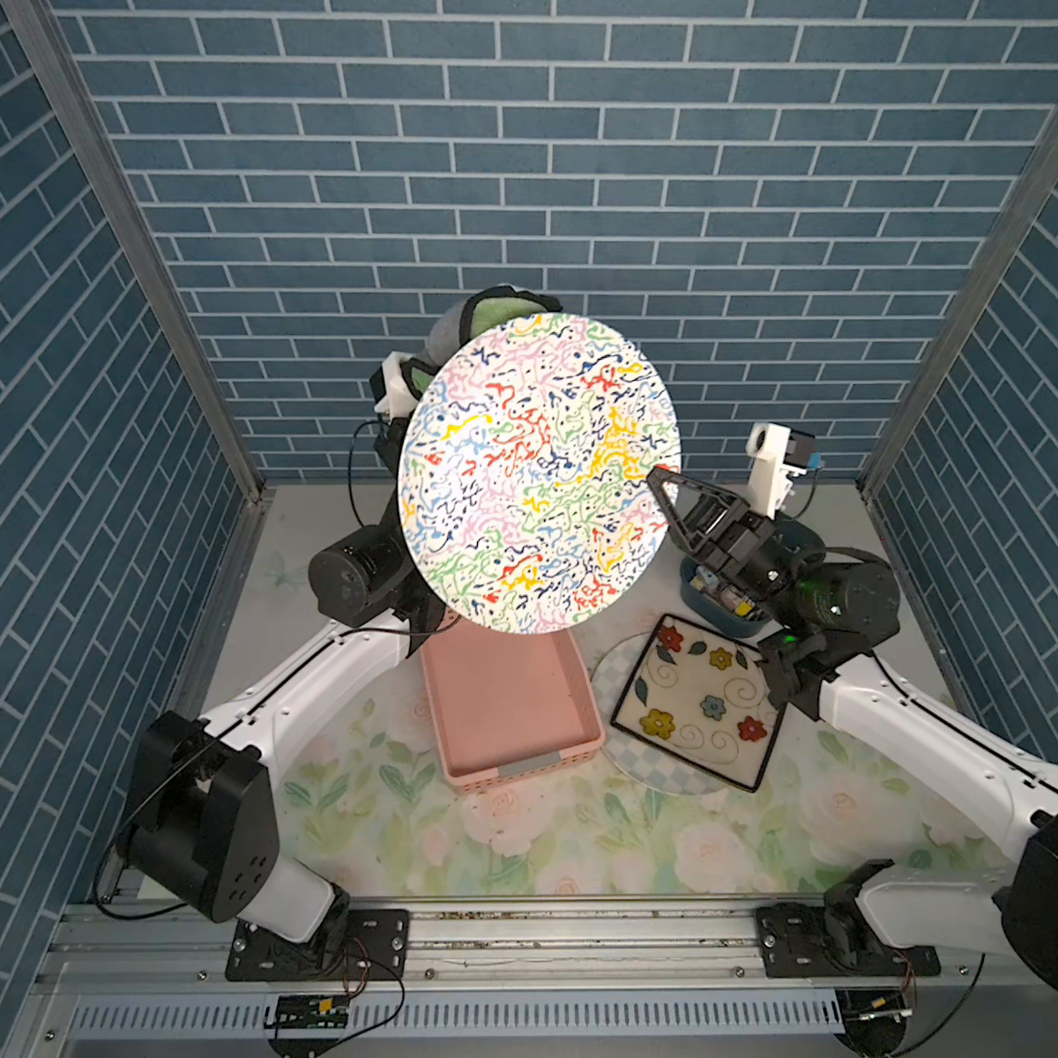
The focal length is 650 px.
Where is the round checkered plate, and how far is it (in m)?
(661, 768), 0.885 m
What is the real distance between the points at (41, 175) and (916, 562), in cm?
137.7
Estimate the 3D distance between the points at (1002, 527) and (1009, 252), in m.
0.383
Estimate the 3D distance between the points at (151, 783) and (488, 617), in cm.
25.7
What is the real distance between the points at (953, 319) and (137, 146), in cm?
116.1
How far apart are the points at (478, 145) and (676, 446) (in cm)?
52.6
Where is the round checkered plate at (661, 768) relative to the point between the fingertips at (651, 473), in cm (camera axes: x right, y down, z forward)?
6.9, 36.9, 31.6
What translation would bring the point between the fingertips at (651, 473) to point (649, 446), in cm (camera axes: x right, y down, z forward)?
-0.4, -2.2, -1.2
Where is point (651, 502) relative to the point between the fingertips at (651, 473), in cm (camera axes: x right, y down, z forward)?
0.1, 2.5, 0.3
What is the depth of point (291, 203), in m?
0.870
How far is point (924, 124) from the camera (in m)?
0.808
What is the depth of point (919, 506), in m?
1.130
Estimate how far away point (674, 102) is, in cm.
78.6
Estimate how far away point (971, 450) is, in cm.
99.9
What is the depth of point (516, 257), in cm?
93.7
